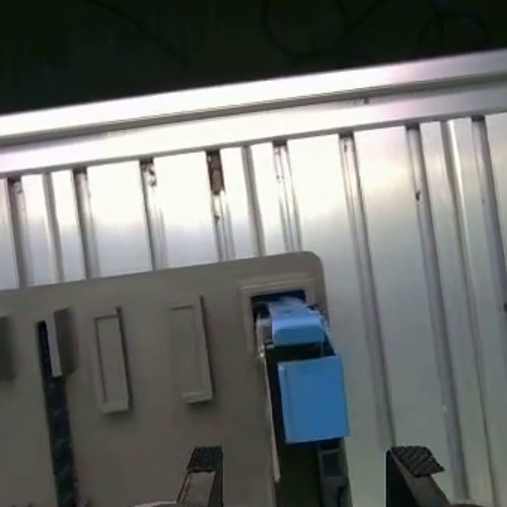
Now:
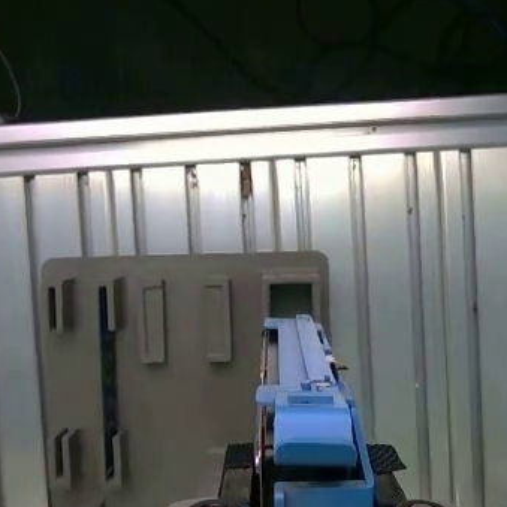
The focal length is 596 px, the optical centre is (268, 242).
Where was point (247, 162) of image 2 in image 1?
[215, 150]
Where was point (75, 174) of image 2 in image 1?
[5, 180]
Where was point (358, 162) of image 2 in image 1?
[350, 141]
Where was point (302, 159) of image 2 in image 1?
[283, 142]
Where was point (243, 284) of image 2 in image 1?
[218, 302]
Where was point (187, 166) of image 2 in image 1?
[143, 161]
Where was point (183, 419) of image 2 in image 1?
[158, 478]
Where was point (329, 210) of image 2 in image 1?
[321, 202]
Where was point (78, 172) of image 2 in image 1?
[8, 178]
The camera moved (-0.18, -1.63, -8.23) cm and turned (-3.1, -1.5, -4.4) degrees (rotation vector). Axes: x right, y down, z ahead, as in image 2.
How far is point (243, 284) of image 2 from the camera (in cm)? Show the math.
Same point in image 1: (218, 302)
Lens distortion: small
Without the rotation = (218, 302) rotated by (3.1, 1.5, 4.4) degrees = (231, 266)
Disparity in y = 266 − 284 = -18 px
Pixels from centre = 266 − 242 = 24 px
Depth = (focal length × move down − pixels from centre × move ahead) / disparity = (596 × (-1.63) − 24 × (-8.23)) / (-18) = (-971.48 − (-197.52)) / (-18) = -773.96 / (-18) = 43.0 cm
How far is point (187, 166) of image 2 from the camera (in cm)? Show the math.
Same point in image 1: (143, 161)
Lens distortion: small
Without the rotation = (143, 161) rotated by (3.1, 1.5, 4.4) degrees = (166, 120)
Disparity in y = 120 − 166 = -46 px
Pixels from centre = 120 − 242 = -122 px
Depth = (focal length × move down − pixels from centre × move ahead) / disparity = (596 × (-1.63) − (-122) × (-8.23)) / (-46) = (-971.48 − 1004.06) / (-46) = -1975.54 / (-46) = 42.9 cm
